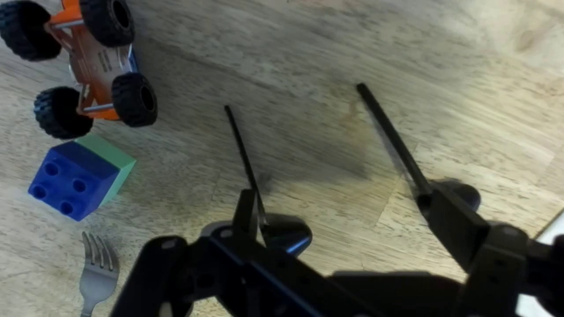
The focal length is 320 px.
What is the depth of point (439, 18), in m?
0.178
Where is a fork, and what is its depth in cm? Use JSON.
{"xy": [100, 272], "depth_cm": 23.2}
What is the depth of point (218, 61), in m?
0.188
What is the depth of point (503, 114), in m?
0.192
